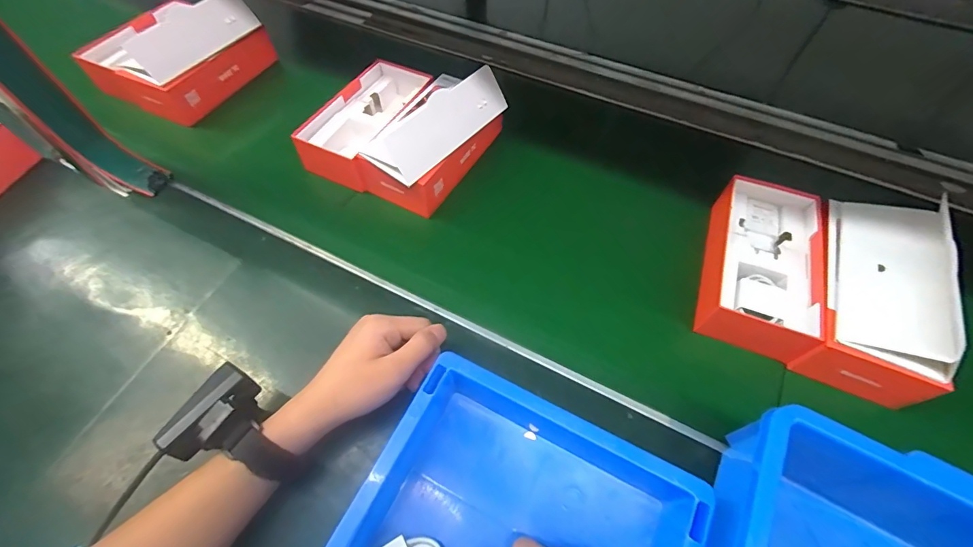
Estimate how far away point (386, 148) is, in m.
0.459
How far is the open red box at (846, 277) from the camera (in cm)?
40.3
